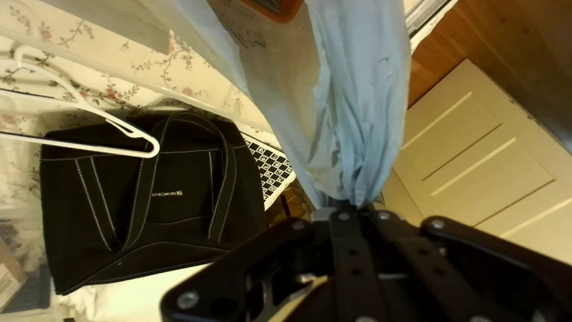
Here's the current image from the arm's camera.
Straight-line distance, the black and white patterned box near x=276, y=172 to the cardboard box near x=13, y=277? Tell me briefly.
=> Around 75.5 cm, point to point.
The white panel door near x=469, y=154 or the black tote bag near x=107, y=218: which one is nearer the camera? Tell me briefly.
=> Going with the black tote bag.
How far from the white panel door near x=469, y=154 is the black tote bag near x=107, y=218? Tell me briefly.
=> About 168.4 cm apart.
